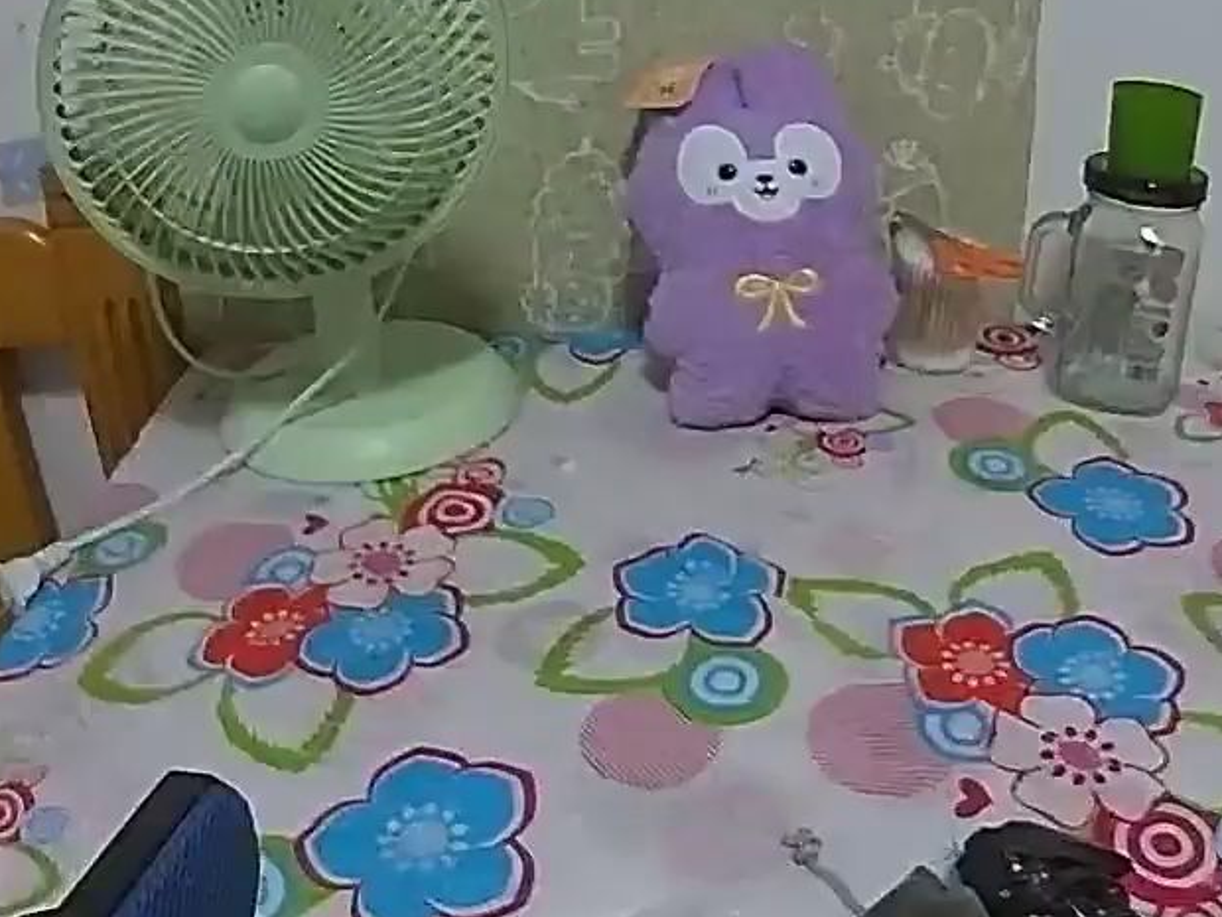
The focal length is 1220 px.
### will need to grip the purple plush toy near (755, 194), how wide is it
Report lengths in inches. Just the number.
5.0

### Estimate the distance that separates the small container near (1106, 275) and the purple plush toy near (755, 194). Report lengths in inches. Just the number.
8.0

